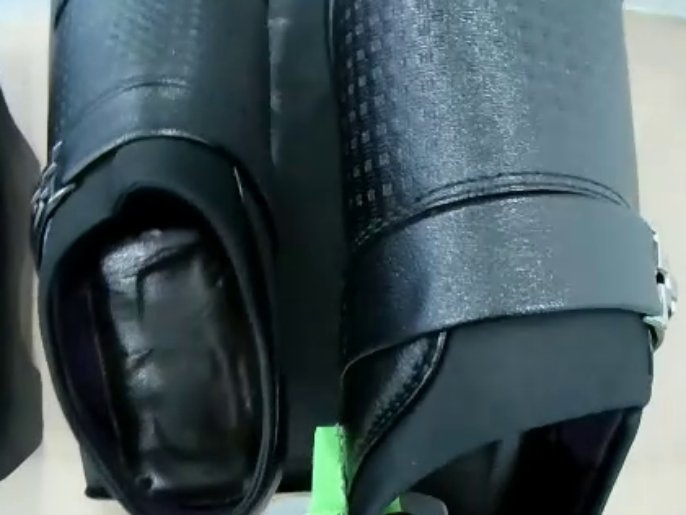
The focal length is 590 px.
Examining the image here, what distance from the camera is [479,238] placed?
100 millimetres

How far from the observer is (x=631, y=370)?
0.098m

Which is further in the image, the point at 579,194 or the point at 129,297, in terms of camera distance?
the point at 129,297

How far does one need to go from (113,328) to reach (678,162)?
0.368 m

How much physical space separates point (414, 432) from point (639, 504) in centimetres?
31.0

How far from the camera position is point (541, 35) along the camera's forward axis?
0.111 metres

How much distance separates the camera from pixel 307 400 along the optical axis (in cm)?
24.2

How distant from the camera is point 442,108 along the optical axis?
0.358ft

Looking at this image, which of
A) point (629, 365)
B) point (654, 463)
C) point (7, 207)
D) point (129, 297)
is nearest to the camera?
point (629, 365)

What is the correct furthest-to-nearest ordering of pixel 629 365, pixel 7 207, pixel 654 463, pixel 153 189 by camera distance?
pixel 654 463, pixel 7 207, pixel 153 189, pixel 629 365

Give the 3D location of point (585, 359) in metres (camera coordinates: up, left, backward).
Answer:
(-0.017, -0.042, -0.095)

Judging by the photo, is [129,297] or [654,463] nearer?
[129,297]

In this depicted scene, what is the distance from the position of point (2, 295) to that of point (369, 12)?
0.763ft

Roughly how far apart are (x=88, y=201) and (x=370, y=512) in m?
0.106

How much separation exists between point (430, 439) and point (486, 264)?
3.1 centimetres

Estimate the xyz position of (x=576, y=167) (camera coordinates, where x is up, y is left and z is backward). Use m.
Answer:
(0.018, -0.044, -0.105)

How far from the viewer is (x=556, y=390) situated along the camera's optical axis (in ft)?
0.308

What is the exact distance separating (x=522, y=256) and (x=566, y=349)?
0.058 feet

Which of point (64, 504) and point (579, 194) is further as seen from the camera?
point (64, 504)

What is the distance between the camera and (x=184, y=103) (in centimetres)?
15.5

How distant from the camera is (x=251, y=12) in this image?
189 mm

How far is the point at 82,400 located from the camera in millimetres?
171

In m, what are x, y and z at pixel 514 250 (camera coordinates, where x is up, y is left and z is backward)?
(0.002, -0.029, -0.098)
